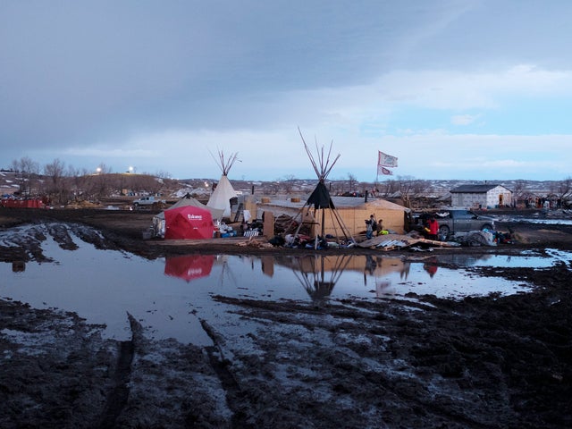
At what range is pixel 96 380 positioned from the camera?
6.42 metres

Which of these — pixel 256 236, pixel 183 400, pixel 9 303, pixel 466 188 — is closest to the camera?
pixel 183 400

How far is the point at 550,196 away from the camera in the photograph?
74563mm

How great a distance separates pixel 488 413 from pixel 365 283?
8.43 m

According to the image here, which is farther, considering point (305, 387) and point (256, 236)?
point (256, 236)

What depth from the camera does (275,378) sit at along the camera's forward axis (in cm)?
661

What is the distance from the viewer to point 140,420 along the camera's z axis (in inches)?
205

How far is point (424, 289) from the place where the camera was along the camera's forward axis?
13320 millimetres

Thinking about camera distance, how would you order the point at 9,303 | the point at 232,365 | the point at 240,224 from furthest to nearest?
1. the point at 240,224
2. the point at 9,303
3. the point at 232,365

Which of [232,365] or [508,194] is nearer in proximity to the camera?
[232,365]

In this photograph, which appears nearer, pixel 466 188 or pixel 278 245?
pixel 278 245

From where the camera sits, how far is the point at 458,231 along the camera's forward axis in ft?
88.3

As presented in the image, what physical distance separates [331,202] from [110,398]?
1885 cm

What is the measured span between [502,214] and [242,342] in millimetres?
50332

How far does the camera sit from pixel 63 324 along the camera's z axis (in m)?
9.27

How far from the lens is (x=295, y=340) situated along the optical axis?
8515mm

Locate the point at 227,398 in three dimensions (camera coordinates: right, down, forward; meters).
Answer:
(-0.65, 2.04, 5.94)

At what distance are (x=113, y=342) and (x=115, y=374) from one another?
4.99ft

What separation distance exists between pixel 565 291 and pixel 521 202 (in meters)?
63.3

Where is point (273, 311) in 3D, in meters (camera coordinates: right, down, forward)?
(-0.24, 1.92, 10.58)

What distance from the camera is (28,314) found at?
9.98 meters

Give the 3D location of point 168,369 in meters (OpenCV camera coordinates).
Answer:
(-1.51, 2.00, 6.90)

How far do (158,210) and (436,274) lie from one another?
45143mm
